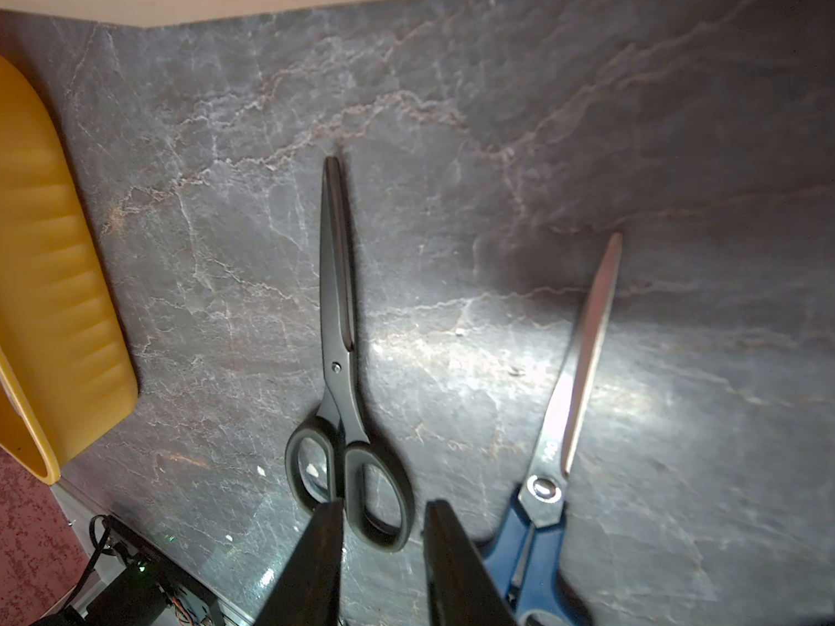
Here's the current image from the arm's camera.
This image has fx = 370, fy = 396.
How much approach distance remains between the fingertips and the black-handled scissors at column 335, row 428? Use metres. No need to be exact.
I'd say 0.07 metres.

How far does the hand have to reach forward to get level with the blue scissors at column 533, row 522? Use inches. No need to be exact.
Still 1 inch.

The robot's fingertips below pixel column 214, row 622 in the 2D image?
No.

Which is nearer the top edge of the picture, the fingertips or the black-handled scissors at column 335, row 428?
The black-handled scissors at column 335, row 428 is closer to the top edge than the fingertips.

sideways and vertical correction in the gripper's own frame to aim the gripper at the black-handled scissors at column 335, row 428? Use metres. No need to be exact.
You'd move 0.02 metres to the left and 0.03 metres down.

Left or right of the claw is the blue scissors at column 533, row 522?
That's right.

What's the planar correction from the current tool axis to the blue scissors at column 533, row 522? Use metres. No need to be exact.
To center the blue scissors at column 533, row 522 on the tool axis, the gripper moves 0.06 metres to the right and 0.04 metres down.

